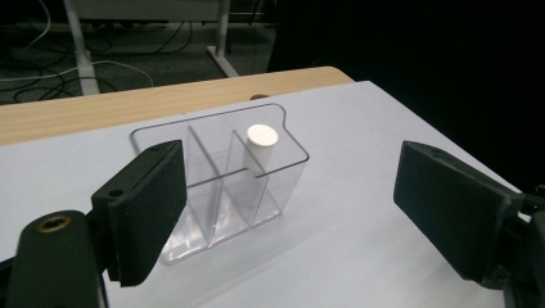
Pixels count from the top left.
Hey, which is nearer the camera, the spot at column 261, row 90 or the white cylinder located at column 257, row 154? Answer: the white cylinder located at column 257, row 154
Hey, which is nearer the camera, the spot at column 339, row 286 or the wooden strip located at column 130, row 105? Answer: the spot at column 339, row 286
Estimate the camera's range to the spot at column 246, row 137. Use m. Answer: ~0.252 m
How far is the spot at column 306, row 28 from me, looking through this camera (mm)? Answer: ~1194 mm
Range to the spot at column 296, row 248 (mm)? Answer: ~271 mm
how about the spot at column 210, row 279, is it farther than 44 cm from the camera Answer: no
